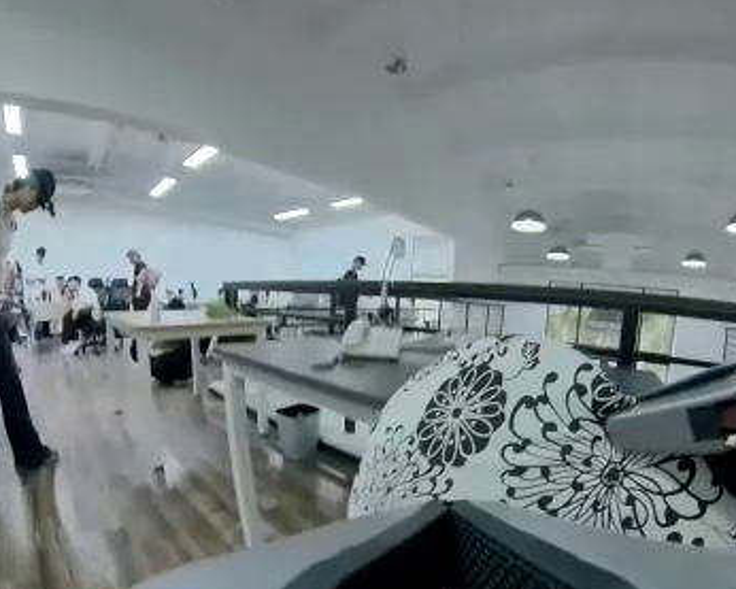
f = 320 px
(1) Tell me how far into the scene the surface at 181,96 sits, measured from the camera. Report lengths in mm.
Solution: Roughly 2339 millimetres.
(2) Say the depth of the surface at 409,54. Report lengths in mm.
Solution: That's 3245 millimetres.
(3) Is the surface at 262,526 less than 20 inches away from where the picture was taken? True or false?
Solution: False.
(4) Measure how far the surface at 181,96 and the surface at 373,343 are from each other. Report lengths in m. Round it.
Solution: 2.70 metres
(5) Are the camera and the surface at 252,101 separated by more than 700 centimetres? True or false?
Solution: False.
